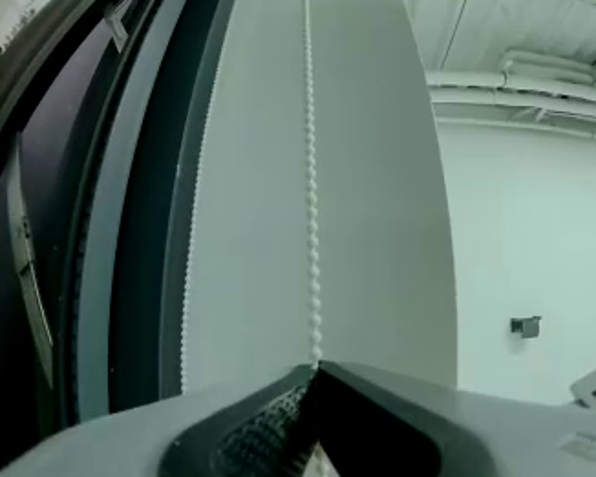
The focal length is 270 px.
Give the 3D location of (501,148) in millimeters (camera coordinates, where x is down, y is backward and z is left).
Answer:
(-634, -1631, -1440)

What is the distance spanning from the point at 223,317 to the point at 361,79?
25.9cm

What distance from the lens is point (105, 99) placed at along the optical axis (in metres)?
0.192

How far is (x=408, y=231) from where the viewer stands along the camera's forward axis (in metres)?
0.213

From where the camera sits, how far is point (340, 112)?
245 mm

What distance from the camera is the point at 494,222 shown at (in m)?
1.559

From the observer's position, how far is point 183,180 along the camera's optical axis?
227 mm

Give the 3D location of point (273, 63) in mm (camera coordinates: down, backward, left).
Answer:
(-194, -273, 28)

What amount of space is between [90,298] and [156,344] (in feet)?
0.194

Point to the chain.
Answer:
(309, 137)

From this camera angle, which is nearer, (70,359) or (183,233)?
(70,359)

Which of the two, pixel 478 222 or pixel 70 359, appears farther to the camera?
pixel 478 222

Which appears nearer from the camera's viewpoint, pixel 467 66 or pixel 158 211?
pixel 158 211

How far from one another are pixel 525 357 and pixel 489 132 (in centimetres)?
154.7

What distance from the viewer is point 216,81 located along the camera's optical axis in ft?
0.911

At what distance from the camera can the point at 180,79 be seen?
241 millimetres

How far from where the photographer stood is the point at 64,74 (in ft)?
0.913

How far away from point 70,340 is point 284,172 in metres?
0.214
